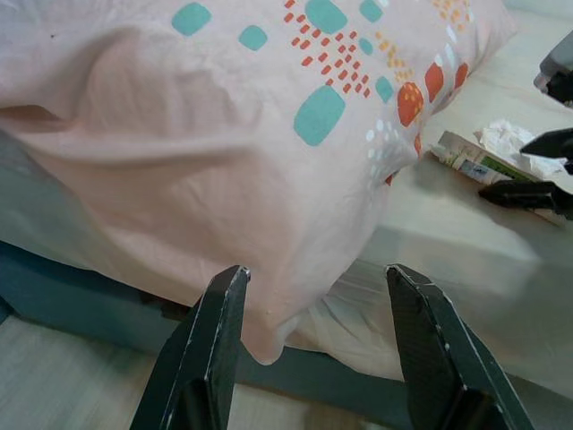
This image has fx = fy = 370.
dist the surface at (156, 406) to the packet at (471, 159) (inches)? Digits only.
14.5
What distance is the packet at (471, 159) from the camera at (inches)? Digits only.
14.1
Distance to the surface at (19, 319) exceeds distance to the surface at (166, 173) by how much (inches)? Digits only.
15.8
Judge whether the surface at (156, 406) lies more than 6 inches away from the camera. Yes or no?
No
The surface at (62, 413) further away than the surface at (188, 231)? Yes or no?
Yes
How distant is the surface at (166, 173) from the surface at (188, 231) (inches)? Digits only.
1.6
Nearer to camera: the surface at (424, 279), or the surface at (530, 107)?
surface at (424, 279)
